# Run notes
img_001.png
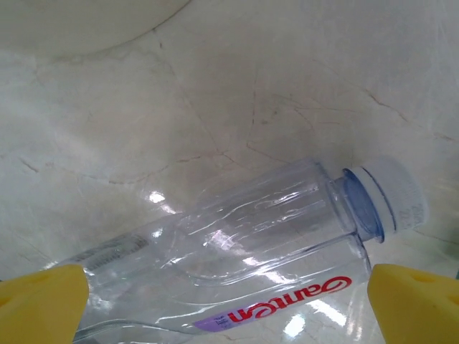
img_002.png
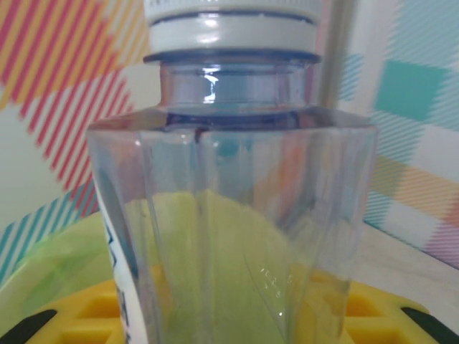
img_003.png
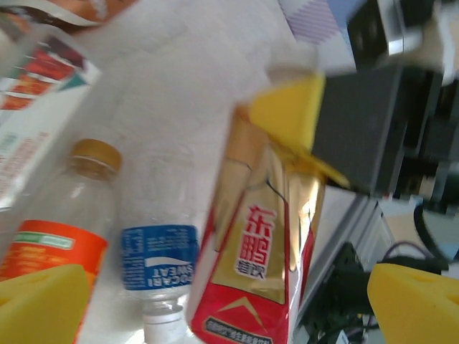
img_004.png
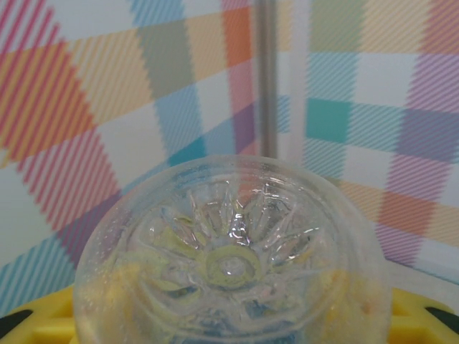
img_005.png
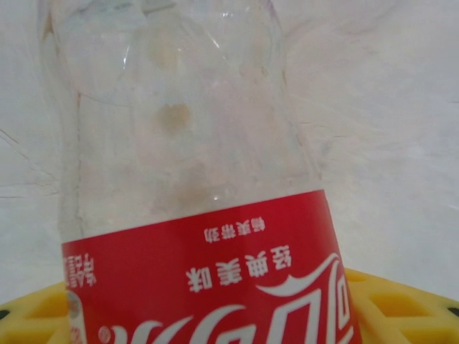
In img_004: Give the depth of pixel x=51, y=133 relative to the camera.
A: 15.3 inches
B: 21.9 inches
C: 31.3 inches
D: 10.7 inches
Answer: D
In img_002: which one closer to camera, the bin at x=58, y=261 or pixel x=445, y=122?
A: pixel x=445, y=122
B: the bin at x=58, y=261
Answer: B
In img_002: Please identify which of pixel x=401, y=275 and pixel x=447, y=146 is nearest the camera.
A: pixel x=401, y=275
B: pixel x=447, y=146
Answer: B
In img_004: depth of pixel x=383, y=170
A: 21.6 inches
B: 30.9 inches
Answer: A
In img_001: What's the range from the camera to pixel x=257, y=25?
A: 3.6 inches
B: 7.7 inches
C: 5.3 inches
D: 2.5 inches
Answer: C
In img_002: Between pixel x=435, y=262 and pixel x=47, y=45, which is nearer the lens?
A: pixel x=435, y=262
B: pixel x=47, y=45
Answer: B
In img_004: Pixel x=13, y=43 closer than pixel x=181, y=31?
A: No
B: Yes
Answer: B
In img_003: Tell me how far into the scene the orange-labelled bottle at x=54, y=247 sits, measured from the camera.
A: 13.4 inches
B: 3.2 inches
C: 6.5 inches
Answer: C
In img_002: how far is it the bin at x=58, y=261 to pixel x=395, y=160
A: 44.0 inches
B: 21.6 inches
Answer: B
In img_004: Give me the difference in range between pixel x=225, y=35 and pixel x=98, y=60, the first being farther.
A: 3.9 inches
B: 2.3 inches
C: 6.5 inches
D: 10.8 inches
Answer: C
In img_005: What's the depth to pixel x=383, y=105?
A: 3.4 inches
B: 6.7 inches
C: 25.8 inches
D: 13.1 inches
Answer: B
